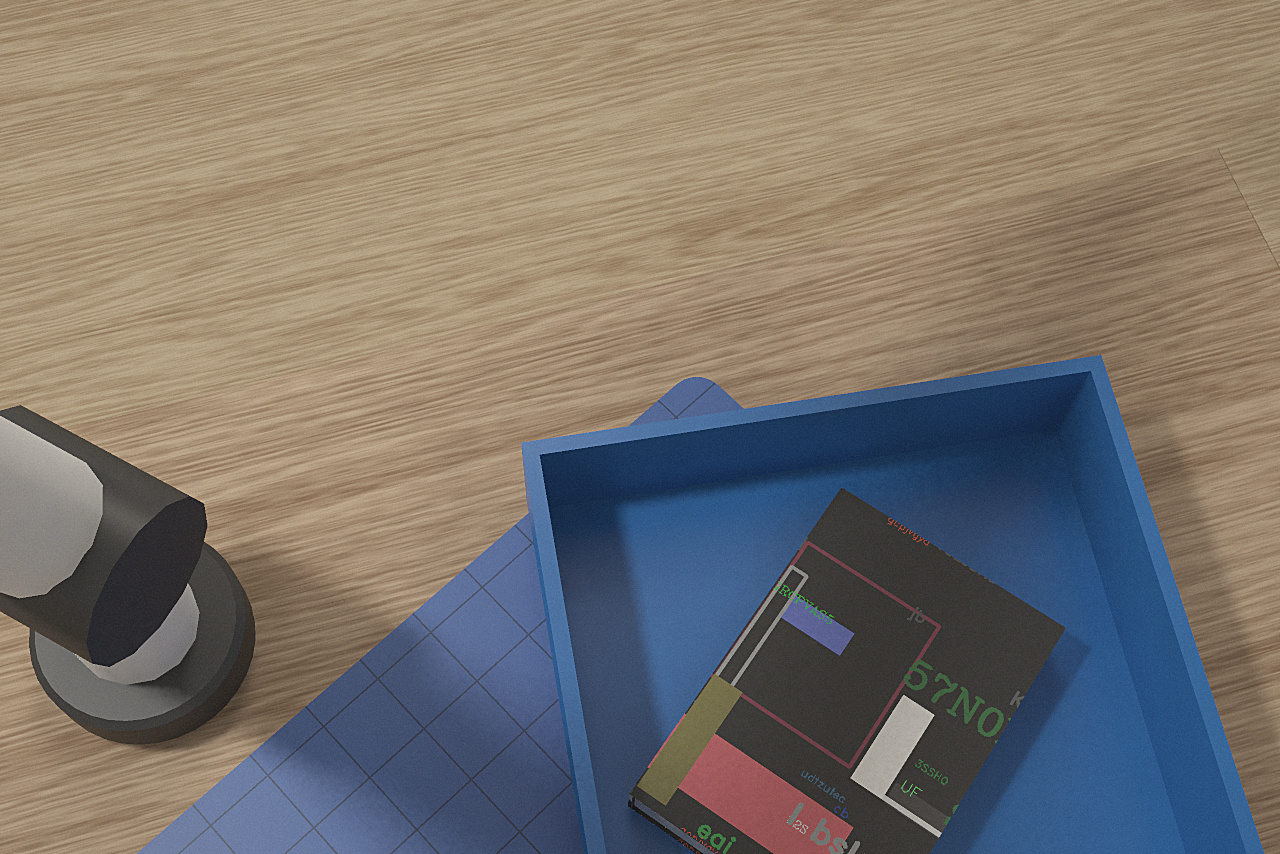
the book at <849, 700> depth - 82 cm
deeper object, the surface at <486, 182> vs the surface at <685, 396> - The surface at <486, 182>
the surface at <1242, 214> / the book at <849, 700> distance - 40 cm
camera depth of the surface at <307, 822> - 82 cm
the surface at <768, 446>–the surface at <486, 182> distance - 111 cm
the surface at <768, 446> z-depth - 86 cm
